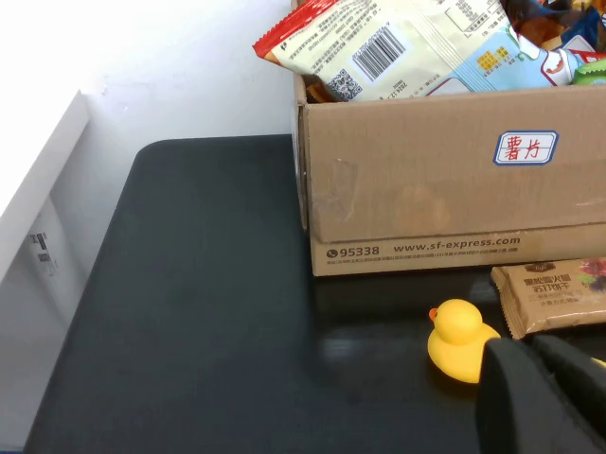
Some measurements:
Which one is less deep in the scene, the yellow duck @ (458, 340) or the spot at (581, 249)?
yellow duck @ (458, 340)
